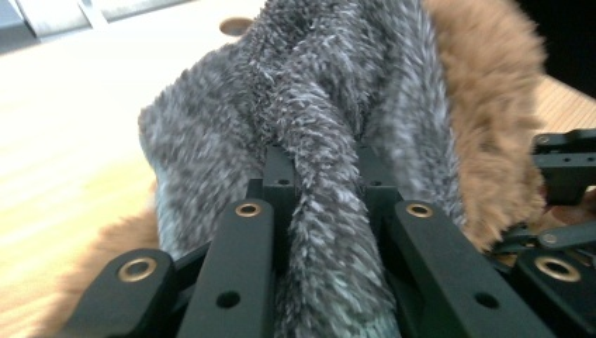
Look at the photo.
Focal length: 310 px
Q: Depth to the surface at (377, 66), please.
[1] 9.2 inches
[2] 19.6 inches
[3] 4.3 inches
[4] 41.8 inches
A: [3]
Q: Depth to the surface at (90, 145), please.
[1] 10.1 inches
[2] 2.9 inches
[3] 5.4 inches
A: [1]
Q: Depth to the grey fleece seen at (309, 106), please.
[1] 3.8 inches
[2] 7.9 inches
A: [1]
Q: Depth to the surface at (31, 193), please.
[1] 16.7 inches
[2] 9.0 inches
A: [2]
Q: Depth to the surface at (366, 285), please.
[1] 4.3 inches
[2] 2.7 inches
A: [2]
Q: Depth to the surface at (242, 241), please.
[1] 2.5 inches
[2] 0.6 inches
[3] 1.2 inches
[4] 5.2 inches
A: [1]
